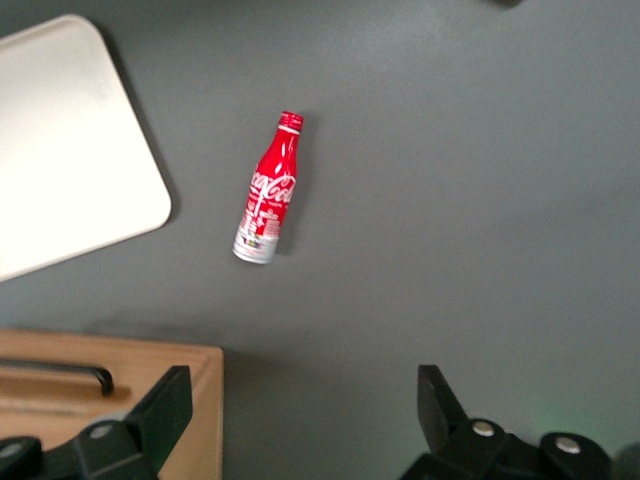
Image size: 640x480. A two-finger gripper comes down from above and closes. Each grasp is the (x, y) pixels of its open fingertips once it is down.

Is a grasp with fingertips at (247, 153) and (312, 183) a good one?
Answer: Yes

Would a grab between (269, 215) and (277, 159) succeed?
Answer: No

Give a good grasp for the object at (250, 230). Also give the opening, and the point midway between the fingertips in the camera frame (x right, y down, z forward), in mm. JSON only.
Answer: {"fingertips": [[245, 179], [300, 196]], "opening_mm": 71, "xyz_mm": [-64, -65, 482]}

